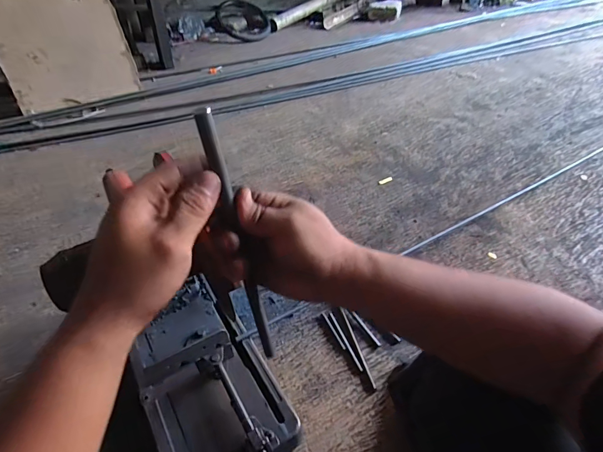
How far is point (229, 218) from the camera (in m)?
0.301
